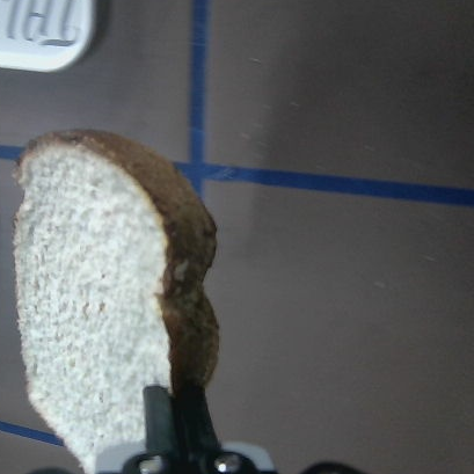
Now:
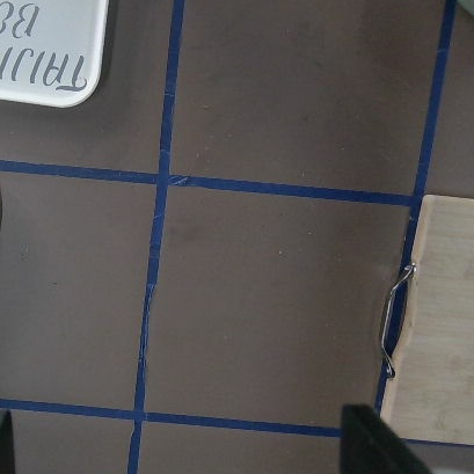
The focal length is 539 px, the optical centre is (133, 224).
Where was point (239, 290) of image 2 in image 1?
[311, 330]
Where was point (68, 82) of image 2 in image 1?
[56, 34]
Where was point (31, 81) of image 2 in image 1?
[10, 36]
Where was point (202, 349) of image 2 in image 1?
[257, 401]
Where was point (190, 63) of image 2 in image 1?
out of view
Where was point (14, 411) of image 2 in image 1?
[32, 440]
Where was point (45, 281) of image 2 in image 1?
hidden
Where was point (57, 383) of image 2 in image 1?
hidden
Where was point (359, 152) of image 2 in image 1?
out of view
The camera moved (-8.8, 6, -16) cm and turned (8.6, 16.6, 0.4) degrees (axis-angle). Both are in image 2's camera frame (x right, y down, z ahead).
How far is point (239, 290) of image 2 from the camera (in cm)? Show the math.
In image 1: (311, 330)
Lens distortion: small
Without the rotation = (311, 330) rotated by (-8.6, -16.6, -0.4) degrees = (153, 409)
Shift in y = 409 − 290 = 119 px
Pixels from centre = 409 − 224 = 185 px
Depth = (focal length × move down − pixels from centre × move ahead) ÷ shift = (539 × 6 − 185 × (-16)) ÷ 119 = (3234 − (-2960)) ÷ 119 = 6194 ÷ 119 = 52.1 cm
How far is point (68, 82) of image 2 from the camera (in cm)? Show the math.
In image 1: (56, 34)
Lens distortion: small
Without the rotation = (56, 34) rotated by (-8.6, -16.6, -0.4) degrees = (-109, 110)
Shift in x = -109 − 68 = -177 px
Pixels from centre = -109 − 133 = -242 px
Depth = (focal length × move right − pixels from centre × move ahead) ÷ shift = (539 × (-8.8) − (-242) × (-16)) ÷ (-177) = (-4743.2 − 3872) ÷ (-177) = -8615.2 ÷ (-177) = 48.7 cm
